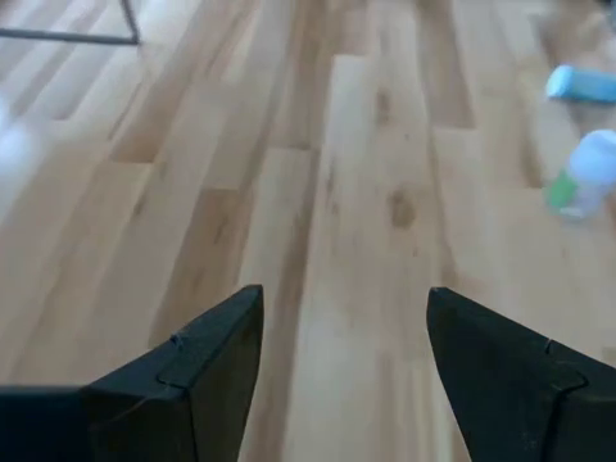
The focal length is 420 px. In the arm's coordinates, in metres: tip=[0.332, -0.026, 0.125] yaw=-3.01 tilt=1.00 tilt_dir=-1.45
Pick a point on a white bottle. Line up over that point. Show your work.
White bottle: at (605, 154)
Spot straight below the gripper: (332, 431)
Error right in the picture ~ 0.173 m
Error up in the picture ~ 0.149 m
Picture right, in the arm's axes = (cos(yaw), sin(yaw)) = (cos(-3.01), sin(-3.01)) = (-0.991, -0.131)
Picture up, in the arm's axes = (-sin(yaw), cos(yaw)) = (0.131, -0.991)
Move = error right * picture right + error up * picture up = 0.173 * (-0.991, -0.131) + 0.149 * (0.131, -0.991) = (-0.152, -0.170) m
Goal = tip + move = (0.332, -0.026) + (-0.152, -0.170) = (0.180, -0.196) m
Distance to move = sqrt((-0.152)**2 + (-0.170)**2) = 0.228 m
Lined up before moving (within 0.02 m)? 0.228 >= 0.02, so no
